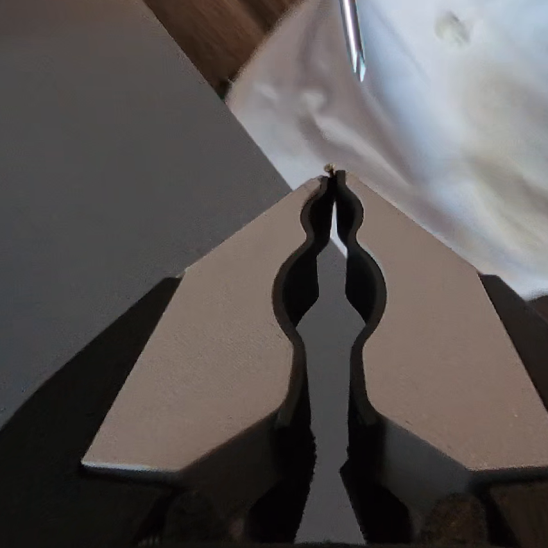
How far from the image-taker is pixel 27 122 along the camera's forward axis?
0.596 feet

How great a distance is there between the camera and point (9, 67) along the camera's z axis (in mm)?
183

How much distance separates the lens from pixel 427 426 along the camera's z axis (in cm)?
6.9

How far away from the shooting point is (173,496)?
67mm

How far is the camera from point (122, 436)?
0.074m

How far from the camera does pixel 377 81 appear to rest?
1.055ft

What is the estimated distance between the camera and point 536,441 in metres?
0.066

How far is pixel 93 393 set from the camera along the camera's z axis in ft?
0.263
